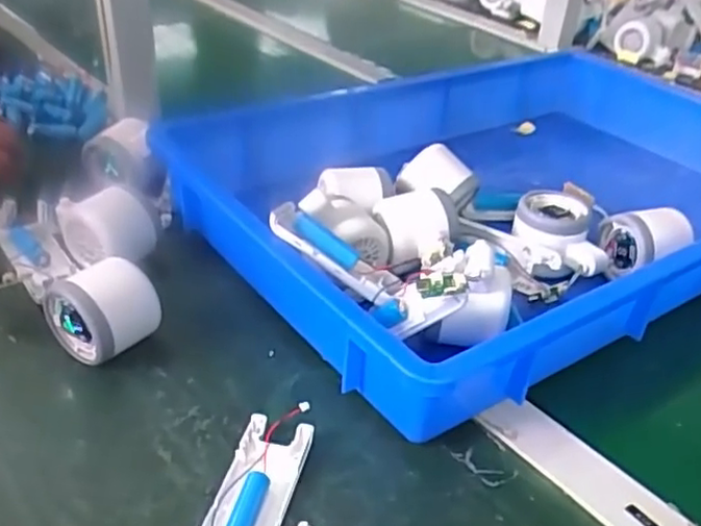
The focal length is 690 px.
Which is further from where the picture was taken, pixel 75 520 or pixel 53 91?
pixel 53 91

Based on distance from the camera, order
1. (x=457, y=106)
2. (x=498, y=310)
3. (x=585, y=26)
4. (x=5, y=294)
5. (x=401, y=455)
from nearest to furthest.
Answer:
(x=401, y=455) → (x=498, y=310) → (x=5, y=294) → (x=457, y=106) → (x=585, y=26)

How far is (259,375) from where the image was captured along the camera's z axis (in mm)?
457

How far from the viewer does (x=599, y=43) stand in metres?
1.11

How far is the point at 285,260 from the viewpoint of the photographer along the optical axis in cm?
44.4

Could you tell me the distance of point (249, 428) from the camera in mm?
403

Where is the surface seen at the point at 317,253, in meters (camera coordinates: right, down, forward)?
(-0.022, -0.004, 0.456)

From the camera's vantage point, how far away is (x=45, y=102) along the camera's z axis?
30.47 inches

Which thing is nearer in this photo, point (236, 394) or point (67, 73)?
point (236, 394)

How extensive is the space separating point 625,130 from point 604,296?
426mm

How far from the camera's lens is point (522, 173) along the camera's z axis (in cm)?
75.1

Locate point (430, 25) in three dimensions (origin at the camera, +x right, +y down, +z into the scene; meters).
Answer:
(0.149, -0.432, 1.342)

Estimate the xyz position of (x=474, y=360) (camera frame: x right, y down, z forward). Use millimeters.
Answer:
(68, 54, 371)

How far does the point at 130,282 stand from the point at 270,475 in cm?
16.0

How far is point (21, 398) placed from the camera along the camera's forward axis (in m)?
0.43

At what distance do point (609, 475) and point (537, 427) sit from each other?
51mm

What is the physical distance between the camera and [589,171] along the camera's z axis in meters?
0.79

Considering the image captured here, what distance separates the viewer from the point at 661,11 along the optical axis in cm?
111.2

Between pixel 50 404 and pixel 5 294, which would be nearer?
pixel 50 404

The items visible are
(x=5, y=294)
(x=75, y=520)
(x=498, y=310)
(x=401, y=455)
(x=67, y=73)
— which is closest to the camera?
(x=75, y=520)

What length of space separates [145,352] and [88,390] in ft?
0.16

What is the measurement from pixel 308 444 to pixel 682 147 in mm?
575

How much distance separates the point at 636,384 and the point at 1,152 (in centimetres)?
61.6
